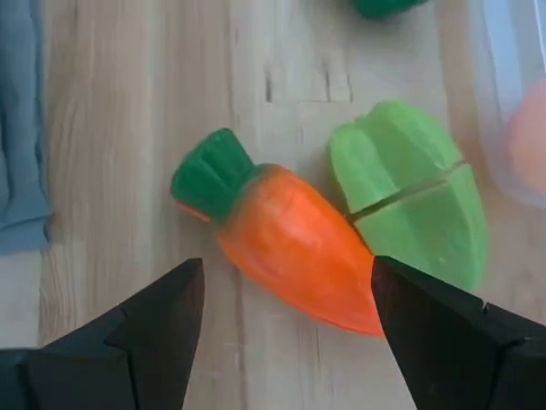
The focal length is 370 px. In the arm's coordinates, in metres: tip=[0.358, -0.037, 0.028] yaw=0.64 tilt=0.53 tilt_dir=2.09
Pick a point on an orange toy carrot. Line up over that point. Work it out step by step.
Orange toy carrot: at (289, 239)
Where the gripper would land: (286, 269)
Error right in the image ≈ 0.001 m
Error up in the image ≈ 0.009 m
Image right, in the arm's axes = (cos(yaw), sin(yaw)) = (cos(0.64), sin(0.64)) = (0.802, 0.597)
Image up, in the arm's axes = (-sin(yaw), cos(yaw)) = (-0.597, 0.802)
Move = error right × image right + error up × image up = 0.001 × (0.802, 0.597) + 0.009 × (-0.597, 0.802) = (-0.005, 0.008) m
New position = tip + move = (0.358, -0.037) + (-0.005, 0.008) = (0.353, -0.029) m
Distance to move = √((-0.005)² + 0.008²) = 0.009 m
Lined up to begin with (within 0.02 m)? 0.009 < 0.02, so yes
